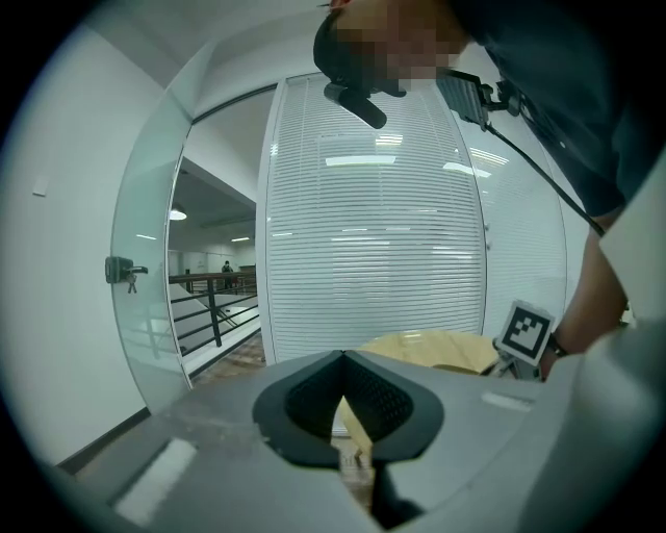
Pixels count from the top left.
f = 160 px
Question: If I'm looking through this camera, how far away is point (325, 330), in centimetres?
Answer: It's roughly 71.8 centimetres from the lens.

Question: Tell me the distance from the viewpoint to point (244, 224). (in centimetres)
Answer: Looks like 344.1 centimetres.

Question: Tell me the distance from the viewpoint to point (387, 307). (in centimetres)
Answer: Around 69.2 centimetres.

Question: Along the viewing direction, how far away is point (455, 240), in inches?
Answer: Maybe 25.6 inches.

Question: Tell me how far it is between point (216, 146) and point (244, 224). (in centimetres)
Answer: 208.9 centimetres or so.

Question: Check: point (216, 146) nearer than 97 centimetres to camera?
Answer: no

